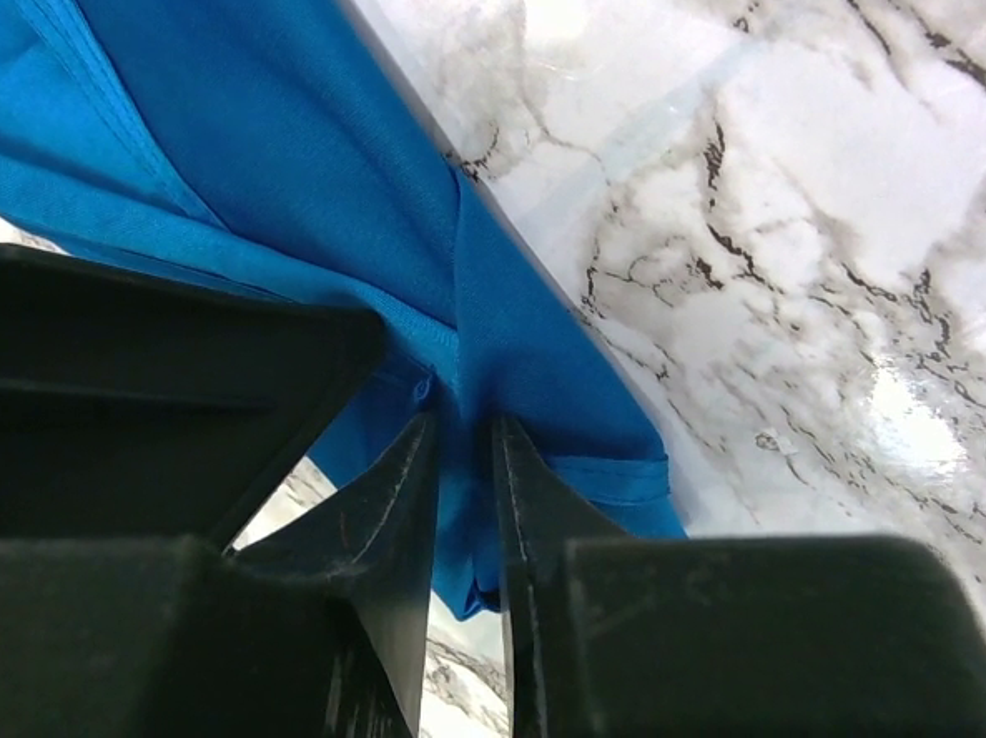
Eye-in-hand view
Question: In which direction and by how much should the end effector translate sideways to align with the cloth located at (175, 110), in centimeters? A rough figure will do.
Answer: Best guess: 7cm to the left.

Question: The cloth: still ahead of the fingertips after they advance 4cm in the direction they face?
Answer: Yes.

